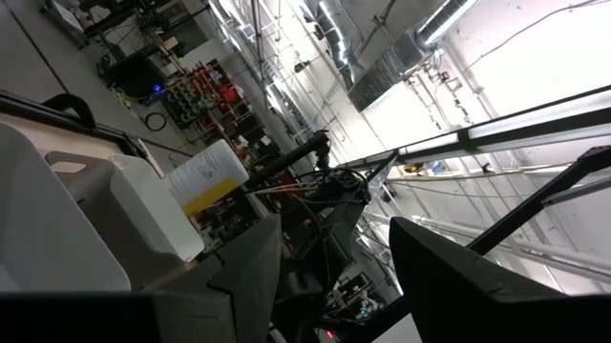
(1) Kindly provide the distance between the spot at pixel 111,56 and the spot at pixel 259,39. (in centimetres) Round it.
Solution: I'd say 201 cm.
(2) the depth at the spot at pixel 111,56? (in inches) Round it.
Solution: About 136 in.
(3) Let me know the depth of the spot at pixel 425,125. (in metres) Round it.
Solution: The depth is 3.39 m.
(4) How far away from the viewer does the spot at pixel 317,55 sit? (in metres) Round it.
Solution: Roughly 4.78 m.
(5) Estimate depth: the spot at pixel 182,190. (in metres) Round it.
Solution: The camera is 0.61 m from the spot at pixel 182,190.
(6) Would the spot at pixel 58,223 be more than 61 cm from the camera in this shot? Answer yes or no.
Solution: no
